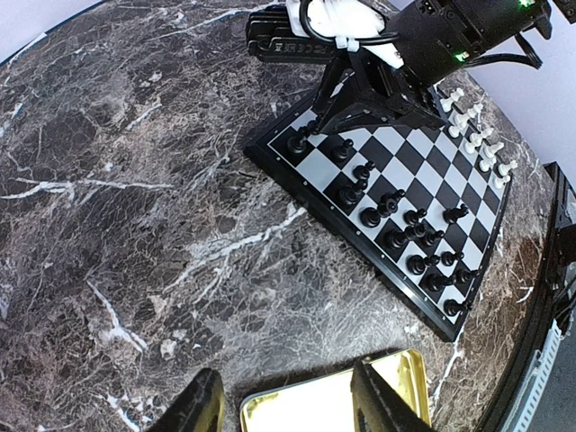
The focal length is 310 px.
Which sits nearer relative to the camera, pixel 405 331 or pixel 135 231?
pixel 135 231

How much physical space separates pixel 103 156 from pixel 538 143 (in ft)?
2.473

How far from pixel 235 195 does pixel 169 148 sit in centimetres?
7.4

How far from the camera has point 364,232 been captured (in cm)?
26.7

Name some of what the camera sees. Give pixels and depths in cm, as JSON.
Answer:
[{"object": "gold tray", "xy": [315, 408], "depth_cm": 22.4}]

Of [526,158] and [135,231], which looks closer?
[135,231]

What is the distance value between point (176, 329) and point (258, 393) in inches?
3.18

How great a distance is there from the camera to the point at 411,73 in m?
0.178

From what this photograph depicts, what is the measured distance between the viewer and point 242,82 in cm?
30.2

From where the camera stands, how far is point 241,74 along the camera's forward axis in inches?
12.04

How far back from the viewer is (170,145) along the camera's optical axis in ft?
0.857

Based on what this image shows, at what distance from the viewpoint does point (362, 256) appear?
26.6cm

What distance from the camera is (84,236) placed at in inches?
8.61

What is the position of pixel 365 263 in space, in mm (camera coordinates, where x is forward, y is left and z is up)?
(278, -79, -43)

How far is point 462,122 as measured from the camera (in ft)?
1.154

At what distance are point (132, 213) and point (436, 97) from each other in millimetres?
257

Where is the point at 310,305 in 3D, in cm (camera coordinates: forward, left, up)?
(25.3, -2.5, -7.4)

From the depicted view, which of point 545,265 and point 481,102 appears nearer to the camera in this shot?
point 545,265
